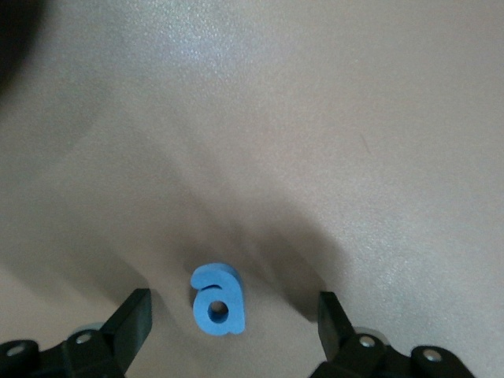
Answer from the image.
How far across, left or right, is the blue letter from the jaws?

Left 7mm

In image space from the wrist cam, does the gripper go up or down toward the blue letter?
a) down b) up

b

